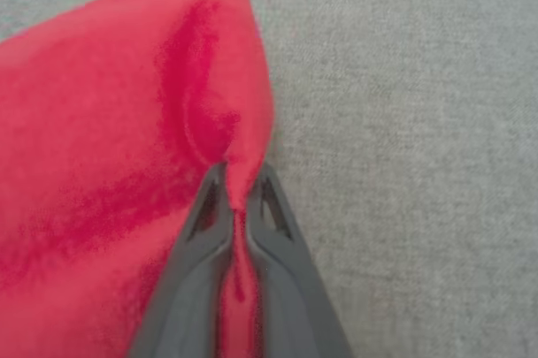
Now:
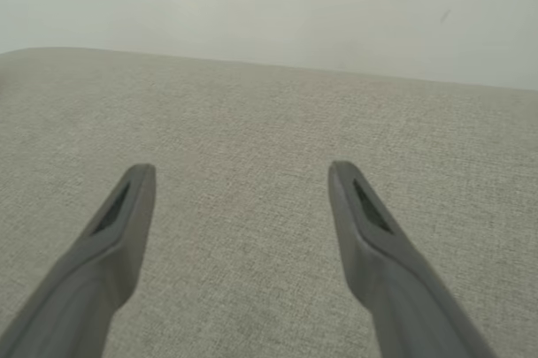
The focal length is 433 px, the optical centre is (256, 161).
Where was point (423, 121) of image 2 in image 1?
out of view
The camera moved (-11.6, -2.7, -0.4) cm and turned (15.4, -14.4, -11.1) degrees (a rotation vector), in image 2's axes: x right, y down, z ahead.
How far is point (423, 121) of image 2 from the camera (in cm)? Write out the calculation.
Same point in image 1: out of view, so can't triangulate
Depth by eye ≈ 26.9 cm
